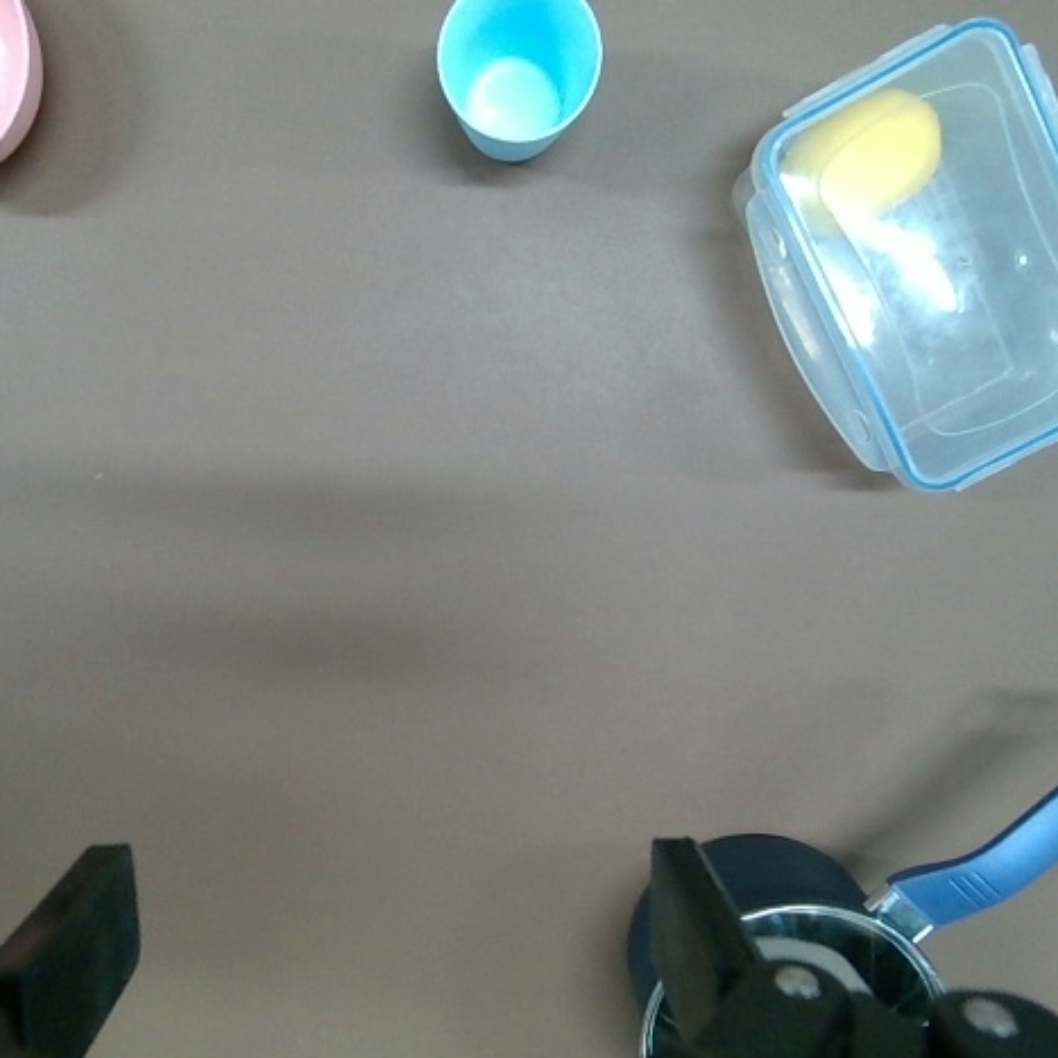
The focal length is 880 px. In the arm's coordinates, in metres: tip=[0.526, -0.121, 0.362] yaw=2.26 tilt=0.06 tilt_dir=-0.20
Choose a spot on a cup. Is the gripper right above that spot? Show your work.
Cup: at (522, 50)
Going straight down, the gripper lands at: (459, 536)
Error right in the picture ≈ 0.037 m
Error up in the picture ≈ 0.268 m
Picture right, in the arm's axes = (cos(yaw), sin(yaw)) = (cos(2.26), sin(2.26)) = (-0.636, 0.772)
Picture up, in the arm's axes = (-sin(yaw), cos(yaw)) = (-0.772, -0.636)
Move = error right × picture right + error up × picture up = 0.037 × (-0.636, 0.772) + 0.268 × (-0.772, -0.636) = (-0.230, -0.142) m
Target = tip + move = (0.526, -0.121) + (-0.230, -0.142) = (0.296, -0.263) m
Distance to move = √((-0.230)² + (-0.142)²) = 0.270 m
Lined up (within 0.02 m)? 0.270 ≥ 0.02, so no
